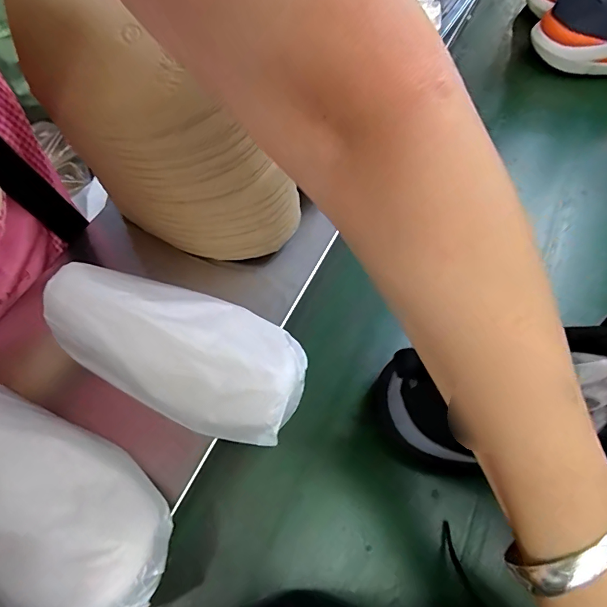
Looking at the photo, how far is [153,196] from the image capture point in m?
0.360

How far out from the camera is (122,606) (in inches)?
9.92

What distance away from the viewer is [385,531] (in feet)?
1.113

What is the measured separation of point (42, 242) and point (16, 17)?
196mm

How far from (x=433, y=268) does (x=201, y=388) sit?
206mm

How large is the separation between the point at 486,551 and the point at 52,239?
485 mm

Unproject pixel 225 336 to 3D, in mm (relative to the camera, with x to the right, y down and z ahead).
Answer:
(-59, 25, 321)

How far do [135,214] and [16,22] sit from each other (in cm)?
16.2

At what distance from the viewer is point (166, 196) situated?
1.164 feet

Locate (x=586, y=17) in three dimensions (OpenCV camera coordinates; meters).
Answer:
(0.367, -0.370, 0.548)

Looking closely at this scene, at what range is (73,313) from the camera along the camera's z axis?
29.9 centimetres

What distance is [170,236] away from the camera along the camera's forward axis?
40.8cm

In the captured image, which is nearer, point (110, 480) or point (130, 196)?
point (110, 480)

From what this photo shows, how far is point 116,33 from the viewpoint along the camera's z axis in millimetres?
296

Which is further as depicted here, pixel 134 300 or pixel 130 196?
pixel 130 196

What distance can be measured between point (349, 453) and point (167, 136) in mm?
292

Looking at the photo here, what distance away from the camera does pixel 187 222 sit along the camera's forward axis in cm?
37.6

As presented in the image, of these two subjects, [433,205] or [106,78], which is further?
[106,78]

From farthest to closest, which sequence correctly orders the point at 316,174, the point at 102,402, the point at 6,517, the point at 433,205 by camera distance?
1. the point at 102,402
2. the point at 6,517
3. the point at 316,174
4. the point at 433,205

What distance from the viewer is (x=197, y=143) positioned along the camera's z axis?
0.985ft

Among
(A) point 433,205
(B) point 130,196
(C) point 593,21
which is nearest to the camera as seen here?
(A) point 433,205

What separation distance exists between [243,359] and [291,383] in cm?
4.0

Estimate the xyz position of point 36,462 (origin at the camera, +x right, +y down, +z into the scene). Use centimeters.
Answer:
(-16.9, 10.1, 26.8)
